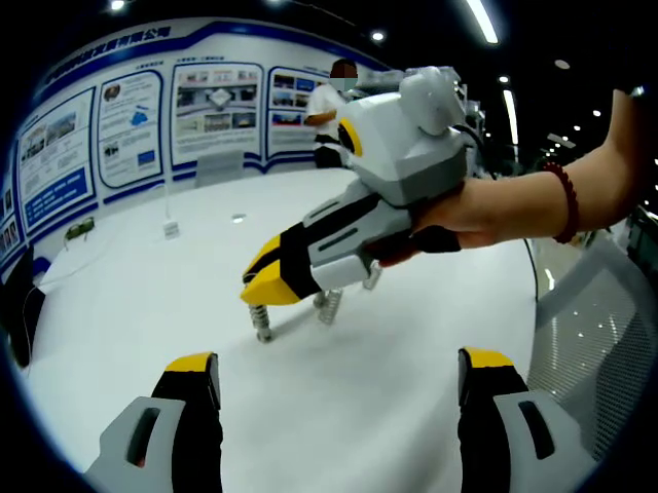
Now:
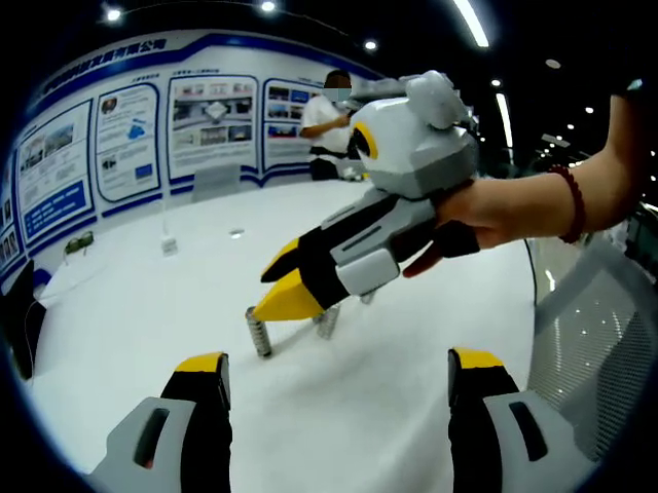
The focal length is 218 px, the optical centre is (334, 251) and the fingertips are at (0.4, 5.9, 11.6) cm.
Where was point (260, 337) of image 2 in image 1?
[261, 321]
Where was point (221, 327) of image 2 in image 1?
[219, 313]
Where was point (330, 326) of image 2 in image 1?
[332, 311]
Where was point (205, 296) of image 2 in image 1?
[205, 280]
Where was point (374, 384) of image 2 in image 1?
[374, 371]
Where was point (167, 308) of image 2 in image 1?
[166, 293]
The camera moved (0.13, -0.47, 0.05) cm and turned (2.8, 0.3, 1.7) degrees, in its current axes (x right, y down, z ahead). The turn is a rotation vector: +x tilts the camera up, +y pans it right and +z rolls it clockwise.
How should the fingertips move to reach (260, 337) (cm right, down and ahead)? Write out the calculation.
Same point in image 1: (261, 321)
Lens distortion: small
Corrected for the turn = (261, 321) rotated by (-2.8, -0.3, -1.7) degrees = (261, 335)
Disparity in y = 335 - 337 = -2 px, too small to triangulate
Estimated depth ≈ 17.6 cm
Right of the camera ≈ -6.6 cm
Down from the camera ≈ 7.6 cm
Offset = (right, down, depth) - fingertips = (-6.6, 7.6, 17.6) - (0.4, 5.9, 11.6) = (-7.0, 1.7, 6.0) cm
Between the fingers? no
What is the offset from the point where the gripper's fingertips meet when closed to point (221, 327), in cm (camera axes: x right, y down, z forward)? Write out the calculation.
Same point in image 1: (219, 313)
Lens distortion: too large to triangulate
Estimated depth ≈ 21.9 cm
Right of the camera ≈ -13.2 cm
Down from the camera ≈ 8.8 cm
Offset = (right, down, depth) - fingertips = (-13.2, 8.8, 21.9) - (0.4, 5.9, 11.6) = (-13.6, 2.9, 10.3) cm
Between the fingers? no
